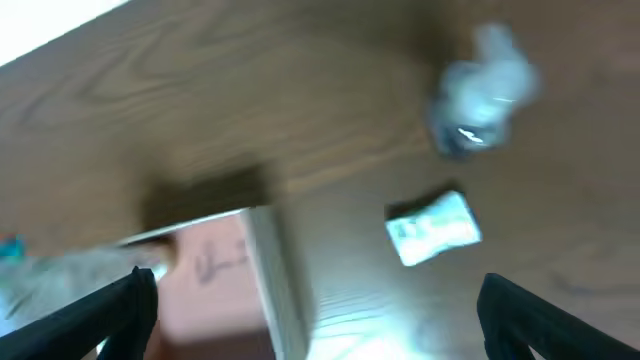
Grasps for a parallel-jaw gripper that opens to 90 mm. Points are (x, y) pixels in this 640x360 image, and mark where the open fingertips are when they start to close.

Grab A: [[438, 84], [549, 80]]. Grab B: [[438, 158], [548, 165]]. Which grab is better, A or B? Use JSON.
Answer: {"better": "A", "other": "misses"}

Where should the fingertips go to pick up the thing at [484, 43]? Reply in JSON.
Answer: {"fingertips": [[438, 89], [549, 94]]}

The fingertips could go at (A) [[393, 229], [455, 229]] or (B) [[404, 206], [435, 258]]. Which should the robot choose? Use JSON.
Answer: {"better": "B", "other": "too_narrow"}

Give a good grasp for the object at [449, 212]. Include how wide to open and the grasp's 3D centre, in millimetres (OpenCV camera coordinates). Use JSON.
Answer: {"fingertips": [[415, 199], [442, 257]], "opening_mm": 71, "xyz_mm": [127, 57, 369]}

